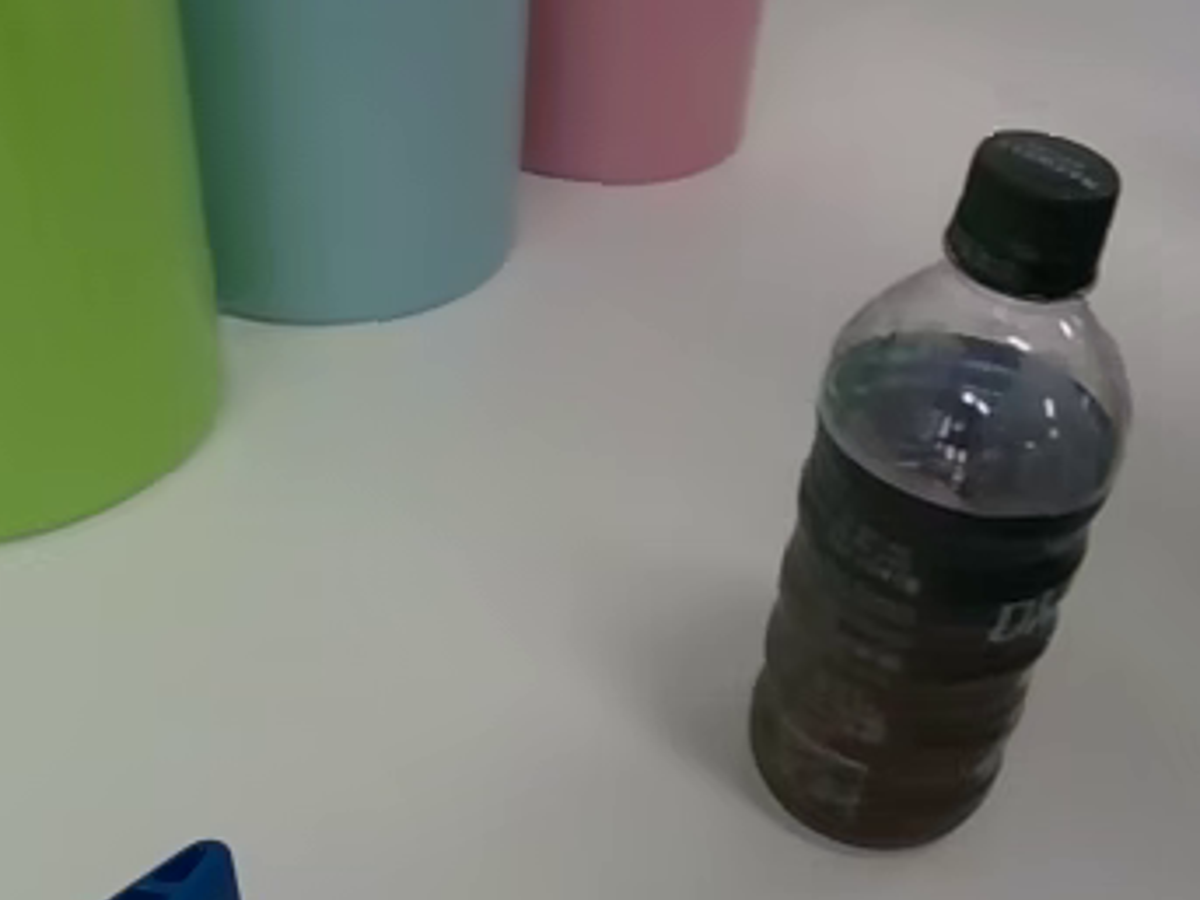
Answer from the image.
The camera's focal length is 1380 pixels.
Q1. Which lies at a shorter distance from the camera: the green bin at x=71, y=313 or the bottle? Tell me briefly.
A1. Closer: the bottle

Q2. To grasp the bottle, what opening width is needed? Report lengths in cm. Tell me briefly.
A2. 6.1cm

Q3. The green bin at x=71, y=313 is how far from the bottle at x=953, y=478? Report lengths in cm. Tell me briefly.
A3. ~25.0cm

